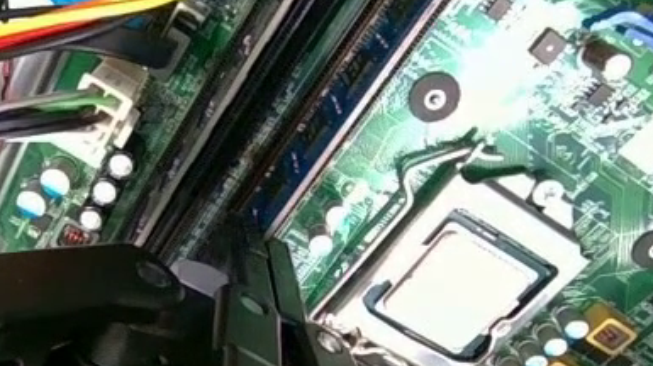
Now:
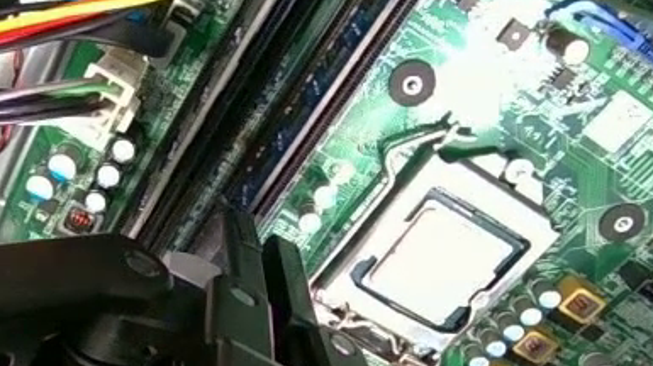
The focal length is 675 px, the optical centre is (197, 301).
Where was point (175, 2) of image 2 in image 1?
[179, 7]
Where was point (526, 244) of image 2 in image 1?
[553, 271]
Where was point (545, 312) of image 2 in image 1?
[570, 342]
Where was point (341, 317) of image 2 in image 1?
[352, 343]
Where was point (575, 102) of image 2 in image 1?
[612, 120]
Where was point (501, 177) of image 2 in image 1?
[528, 199]
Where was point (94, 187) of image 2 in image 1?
[89, 203]
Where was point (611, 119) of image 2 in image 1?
[650, 139]
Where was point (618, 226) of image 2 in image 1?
[652, 252]
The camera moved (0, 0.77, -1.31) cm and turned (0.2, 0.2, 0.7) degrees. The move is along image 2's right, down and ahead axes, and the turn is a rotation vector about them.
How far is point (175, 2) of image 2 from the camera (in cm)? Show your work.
Match in image 1: (179, 7)
Lens distortion: small
With the camera's turn undone = (179, 7) rotated by (-0.2, -0.2, -0.7) degrees = (173, 10)
Shift in y = 10 - 2 = 8 px, too small to triangulate
Depth ≈ 15.3 cm
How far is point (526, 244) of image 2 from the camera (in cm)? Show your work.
Match in image 1: (553, 271)
Lens distortion: small
With the camera's turn undone = (553, 271) rotated by (-0.2, -0.2, -0.7) degrees = (550, 269)
Shift in y = 269 - 244 = 25 px
Pixels from centre = 269 - 301 = -32 px
Depth = (focal length * move down - pixels from centre * move ahead) / shift = (675 * 0.77 - (-32) * (-1.31)) / 25 = (519.75 - 41.92) / 25 = 477.83 / 25 = 19.1 cm
